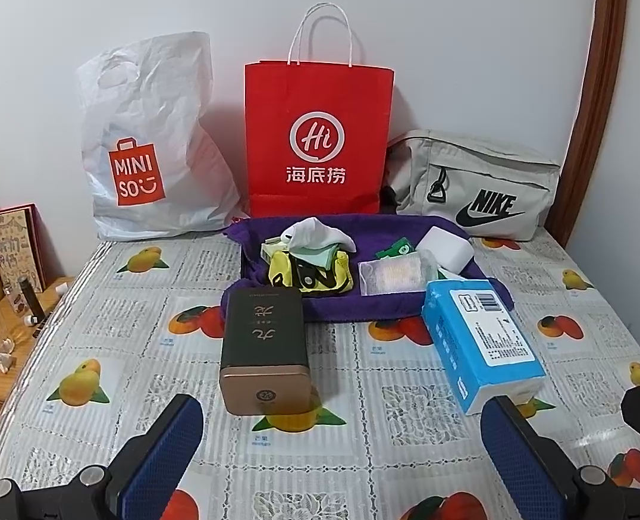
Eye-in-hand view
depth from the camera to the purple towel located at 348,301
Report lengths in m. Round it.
0.42 metres from the camera.
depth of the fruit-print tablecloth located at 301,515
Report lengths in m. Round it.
0.24 metres from the camera.
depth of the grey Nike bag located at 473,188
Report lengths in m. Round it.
0.59 metres from the camera.
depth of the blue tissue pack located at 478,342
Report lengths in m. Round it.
0.34 metres from the camera.
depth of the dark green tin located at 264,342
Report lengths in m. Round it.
0.32 metres from the camera.
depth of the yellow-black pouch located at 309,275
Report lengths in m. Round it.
0.46 metres from the camera.
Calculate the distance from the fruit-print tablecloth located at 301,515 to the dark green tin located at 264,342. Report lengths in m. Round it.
Looks like 0.16 metres.
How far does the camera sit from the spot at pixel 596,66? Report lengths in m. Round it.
0.55 metres from the camera.
